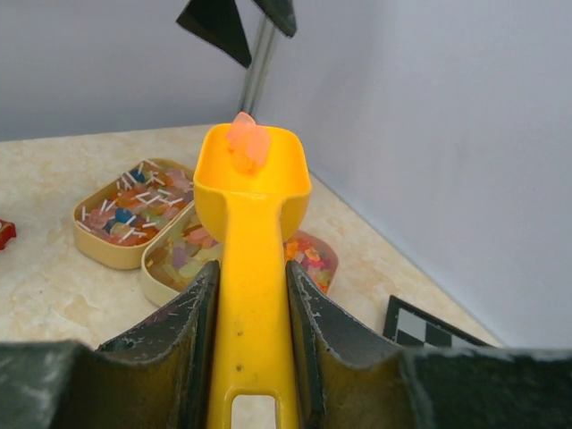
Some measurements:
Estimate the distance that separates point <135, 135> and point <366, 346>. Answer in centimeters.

~65.9cm

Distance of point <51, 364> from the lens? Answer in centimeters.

~3.2cm

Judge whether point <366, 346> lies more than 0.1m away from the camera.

nope

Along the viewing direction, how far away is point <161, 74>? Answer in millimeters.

~692mm

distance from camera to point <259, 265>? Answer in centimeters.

~13.2cm

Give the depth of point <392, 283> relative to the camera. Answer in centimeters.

~57.0cm

